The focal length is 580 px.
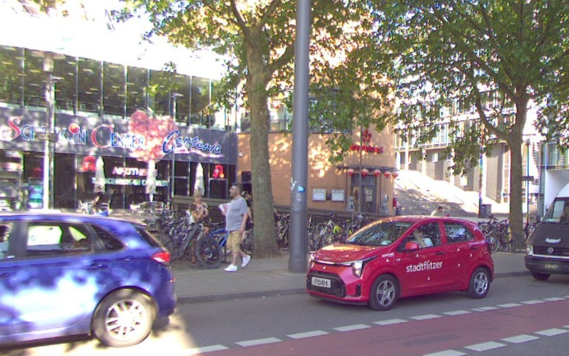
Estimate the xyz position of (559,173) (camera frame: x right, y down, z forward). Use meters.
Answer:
(34.43, -0.70, 68.59)

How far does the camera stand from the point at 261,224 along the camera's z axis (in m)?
16.3

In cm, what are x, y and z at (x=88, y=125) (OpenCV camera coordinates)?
(-1254, -322, 4013)

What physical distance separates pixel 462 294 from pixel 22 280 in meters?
7.28

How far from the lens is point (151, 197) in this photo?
3905 cm

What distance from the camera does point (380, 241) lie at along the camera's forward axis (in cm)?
934

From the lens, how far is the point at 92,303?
649 centimetres

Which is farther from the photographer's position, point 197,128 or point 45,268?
point 197,128

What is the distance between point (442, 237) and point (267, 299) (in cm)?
316

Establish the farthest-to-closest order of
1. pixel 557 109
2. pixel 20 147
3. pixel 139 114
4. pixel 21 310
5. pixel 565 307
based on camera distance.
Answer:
pixel 139 114 > pixel 20 147 > pixel 557 109 > pixel 565 307 > pixel 21 310

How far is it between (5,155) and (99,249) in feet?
113

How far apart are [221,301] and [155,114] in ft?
112

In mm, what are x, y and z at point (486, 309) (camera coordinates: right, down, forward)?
(3189, 1987, 8695)

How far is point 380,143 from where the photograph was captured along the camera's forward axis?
146ft

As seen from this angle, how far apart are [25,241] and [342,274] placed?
4408 millimetres

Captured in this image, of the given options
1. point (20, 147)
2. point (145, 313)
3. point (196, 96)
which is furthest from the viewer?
point (196, 96)

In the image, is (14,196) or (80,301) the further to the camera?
(14,196)

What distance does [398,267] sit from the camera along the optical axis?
9045 mm

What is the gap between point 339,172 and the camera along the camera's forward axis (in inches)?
1680

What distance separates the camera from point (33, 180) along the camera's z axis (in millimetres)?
38899

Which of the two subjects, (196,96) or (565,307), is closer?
(565,307)

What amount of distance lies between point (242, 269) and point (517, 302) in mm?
5800

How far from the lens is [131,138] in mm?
41404
